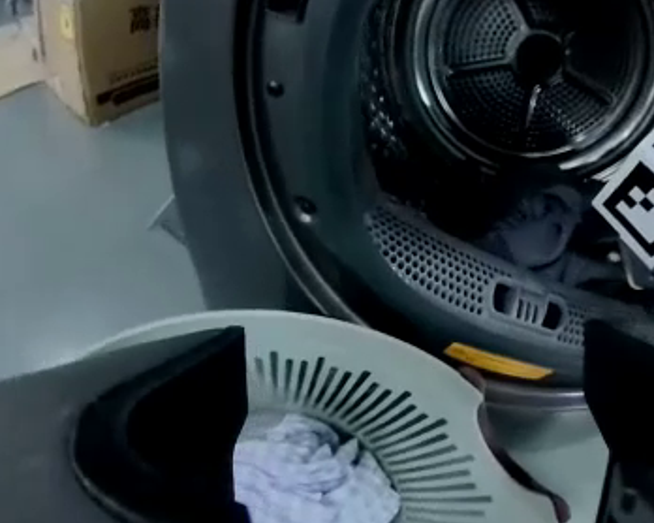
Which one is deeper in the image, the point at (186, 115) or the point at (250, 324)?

The point at (250, 324).

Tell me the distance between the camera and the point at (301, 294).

21.6 cm.

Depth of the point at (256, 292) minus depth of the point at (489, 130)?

-21.4 cm.

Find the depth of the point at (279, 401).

37.5 cm.

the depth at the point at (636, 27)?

18.6 cm.

